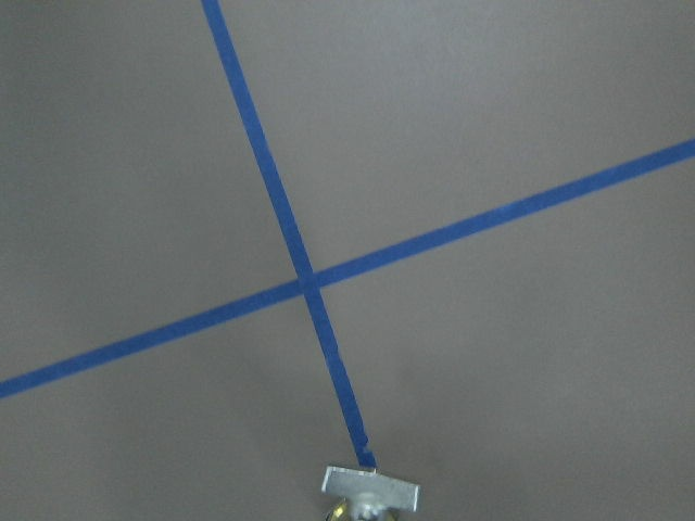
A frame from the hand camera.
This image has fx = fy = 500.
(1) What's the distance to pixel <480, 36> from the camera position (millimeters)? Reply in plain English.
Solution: The distance between the lens and pixel <480, 36> is 291 mm.
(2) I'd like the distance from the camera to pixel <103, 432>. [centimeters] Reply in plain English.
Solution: Pixel <103, 432> sits 29.7 cm from the camera.
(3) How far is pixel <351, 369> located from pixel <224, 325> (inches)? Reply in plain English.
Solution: From pixel <351, 369> to pixel <224, 325> it is 3.1 in.
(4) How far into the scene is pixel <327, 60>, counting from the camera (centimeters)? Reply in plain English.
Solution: The z-distance from the camera to pixel <327, 60> is 29.4 cm.
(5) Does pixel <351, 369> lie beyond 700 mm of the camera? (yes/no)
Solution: No.
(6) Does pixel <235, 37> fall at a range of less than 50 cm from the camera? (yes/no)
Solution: Yes.
